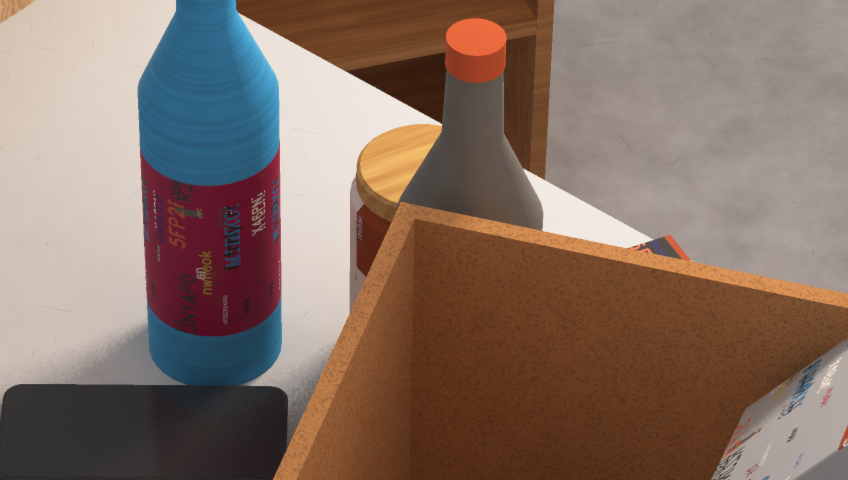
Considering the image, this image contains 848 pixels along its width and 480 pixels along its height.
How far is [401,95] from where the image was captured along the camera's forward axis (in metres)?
3.422

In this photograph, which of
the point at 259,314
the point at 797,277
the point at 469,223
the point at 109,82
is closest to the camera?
the point at 469,223

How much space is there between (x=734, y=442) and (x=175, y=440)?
14.60 inches

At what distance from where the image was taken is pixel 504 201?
1.810m

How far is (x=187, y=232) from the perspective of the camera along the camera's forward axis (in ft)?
6.351

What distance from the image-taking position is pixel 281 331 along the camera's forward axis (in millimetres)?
2032

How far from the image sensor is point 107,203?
2129 mm

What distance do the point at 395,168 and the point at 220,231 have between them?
0.331 feet

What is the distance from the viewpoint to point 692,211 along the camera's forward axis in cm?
332.6

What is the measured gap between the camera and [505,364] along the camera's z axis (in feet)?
6.015

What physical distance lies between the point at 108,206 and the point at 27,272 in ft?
0.242

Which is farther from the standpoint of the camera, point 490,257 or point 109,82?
point 109,82

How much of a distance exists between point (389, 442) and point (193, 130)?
0.199 m

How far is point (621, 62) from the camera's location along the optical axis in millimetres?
3491

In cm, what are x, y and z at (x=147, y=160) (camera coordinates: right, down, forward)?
(-14.9, -4.3, 192.4)

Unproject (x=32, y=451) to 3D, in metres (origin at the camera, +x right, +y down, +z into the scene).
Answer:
(-0.215, 0.116, 1.958)

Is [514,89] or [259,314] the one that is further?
[514,89]
